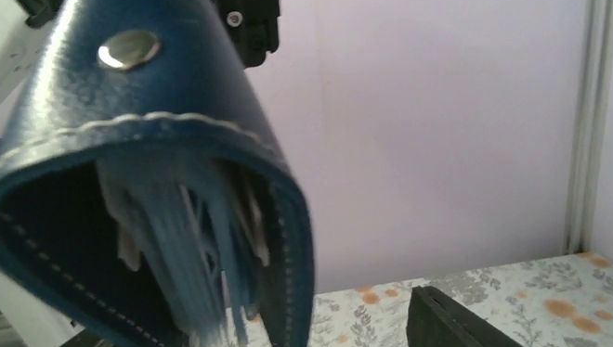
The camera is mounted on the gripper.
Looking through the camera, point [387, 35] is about 63 cm away.
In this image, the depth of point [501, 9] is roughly 63 cm.
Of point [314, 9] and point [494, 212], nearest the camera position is point [314, 9].
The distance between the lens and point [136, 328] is 7 cm.
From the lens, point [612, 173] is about 69 cm away.
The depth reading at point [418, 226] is 75 cm.
